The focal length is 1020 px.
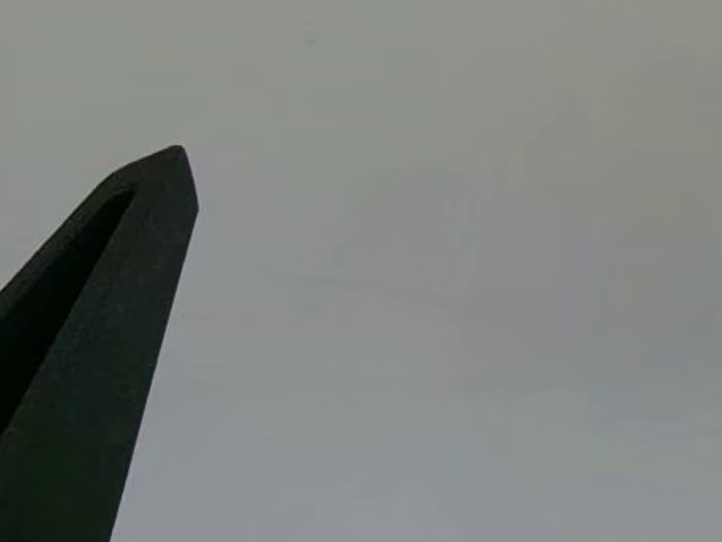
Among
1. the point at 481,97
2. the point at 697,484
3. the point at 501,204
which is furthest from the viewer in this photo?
the point at 481,97

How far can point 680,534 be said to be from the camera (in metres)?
0.313

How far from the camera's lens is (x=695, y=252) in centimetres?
39.5

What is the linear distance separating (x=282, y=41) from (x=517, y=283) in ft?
0.671

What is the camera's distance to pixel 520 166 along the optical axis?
1.441ft

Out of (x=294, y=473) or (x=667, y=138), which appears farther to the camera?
(x=667, y=138)

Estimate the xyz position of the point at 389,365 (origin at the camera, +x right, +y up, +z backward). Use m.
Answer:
(0.012, -0.034, -0.370)

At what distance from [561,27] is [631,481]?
26.8 cm

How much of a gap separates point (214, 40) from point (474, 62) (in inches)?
5.28

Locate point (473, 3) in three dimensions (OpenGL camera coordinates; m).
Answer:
(0.061, 0.142, -0.534)

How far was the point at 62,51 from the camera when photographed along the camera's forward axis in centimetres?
53.0

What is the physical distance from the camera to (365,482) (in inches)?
13.31

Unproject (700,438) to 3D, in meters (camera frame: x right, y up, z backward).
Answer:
(0.115, -0.057, -0.335)

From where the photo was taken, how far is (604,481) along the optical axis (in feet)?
1.076

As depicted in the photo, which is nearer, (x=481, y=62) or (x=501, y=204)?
(x=501, y=204)

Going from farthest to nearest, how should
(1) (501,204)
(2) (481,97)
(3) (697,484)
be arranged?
(2) (481,97) → (1) (501,204) → (3) (697,484)

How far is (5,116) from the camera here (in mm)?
495

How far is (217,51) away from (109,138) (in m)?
0.078

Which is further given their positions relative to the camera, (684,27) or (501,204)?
(684,27)

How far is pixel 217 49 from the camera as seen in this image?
1.706 feet

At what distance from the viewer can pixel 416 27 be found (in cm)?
52.1

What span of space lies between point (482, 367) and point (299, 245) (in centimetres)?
9.6

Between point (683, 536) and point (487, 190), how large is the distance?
6.84 inches
